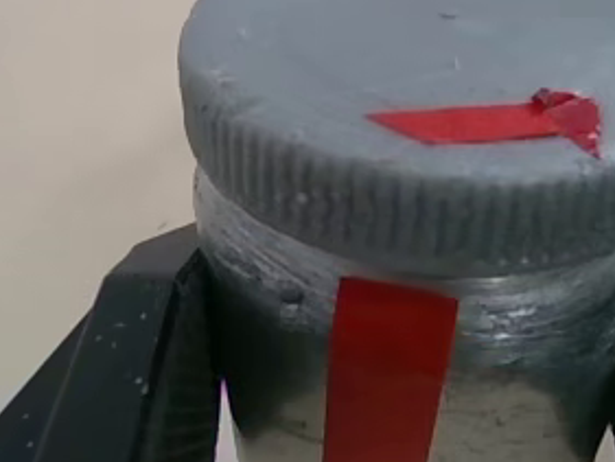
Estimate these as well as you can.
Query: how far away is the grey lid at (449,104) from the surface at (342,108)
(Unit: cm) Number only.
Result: 0.8
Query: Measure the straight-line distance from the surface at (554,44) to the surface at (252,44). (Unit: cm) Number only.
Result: 2.6
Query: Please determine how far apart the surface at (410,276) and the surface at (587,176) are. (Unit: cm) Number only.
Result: 1.5
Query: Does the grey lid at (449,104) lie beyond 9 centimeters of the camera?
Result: no
